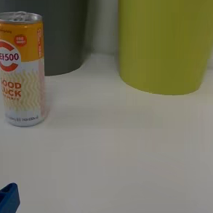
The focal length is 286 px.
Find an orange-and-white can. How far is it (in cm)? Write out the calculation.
Pixel: (20, 68)
Opposite edges: (17, 11), (24, 127)
Size in pixels = √((24 − 17)² + (127 − 11)²) = 116 px
Physical size ≈ 14.1 cm
Depth = focal length × physical size / size in pixels = 286 × 14.1 / 116 = 34.8 cm
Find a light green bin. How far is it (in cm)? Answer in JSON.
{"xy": [174, 13], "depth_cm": 41.7}
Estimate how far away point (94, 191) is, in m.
0.279
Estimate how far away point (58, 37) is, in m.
0.491
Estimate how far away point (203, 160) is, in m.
0.337
